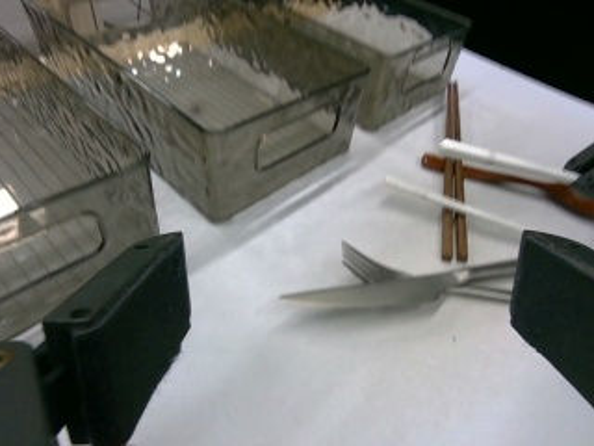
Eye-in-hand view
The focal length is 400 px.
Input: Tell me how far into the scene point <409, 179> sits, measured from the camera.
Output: about 34.1 centimeters
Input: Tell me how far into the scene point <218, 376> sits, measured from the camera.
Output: about 21.1 centimeters
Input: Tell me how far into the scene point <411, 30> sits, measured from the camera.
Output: about 45.7 centimeters
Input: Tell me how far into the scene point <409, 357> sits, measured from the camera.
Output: about 22.7 centimeters
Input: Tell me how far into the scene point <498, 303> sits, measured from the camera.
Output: about 25.9 centimeters
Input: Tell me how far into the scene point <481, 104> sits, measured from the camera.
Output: about 45.0 centimeters
